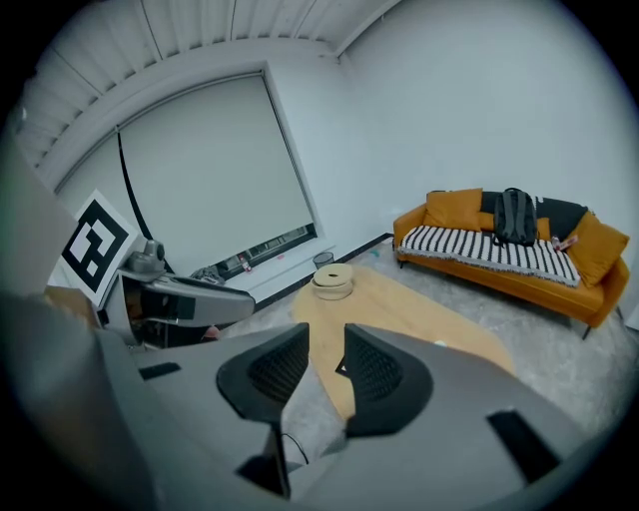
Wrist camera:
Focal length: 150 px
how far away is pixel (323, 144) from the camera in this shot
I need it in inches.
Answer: It's about 55.7 inches away.
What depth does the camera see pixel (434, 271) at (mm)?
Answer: I'd say 1188 millimeters.
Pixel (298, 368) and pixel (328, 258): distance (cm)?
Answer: My estimate is 150.1 centimeters.
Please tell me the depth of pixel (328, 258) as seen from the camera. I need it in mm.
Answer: Estimated at 1591 millimeters.
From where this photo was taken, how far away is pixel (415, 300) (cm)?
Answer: It's roughly 53.1 centimeters from the lens.
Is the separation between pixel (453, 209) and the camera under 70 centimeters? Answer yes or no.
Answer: no
